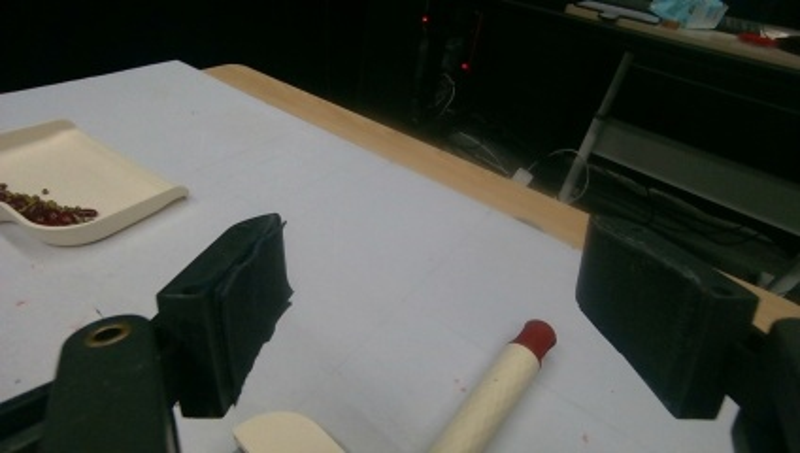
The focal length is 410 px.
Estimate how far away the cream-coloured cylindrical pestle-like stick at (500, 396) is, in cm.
20.5
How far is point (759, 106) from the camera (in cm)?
120.3
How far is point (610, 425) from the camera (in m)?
0.235
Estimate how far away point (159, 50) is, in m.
1.034
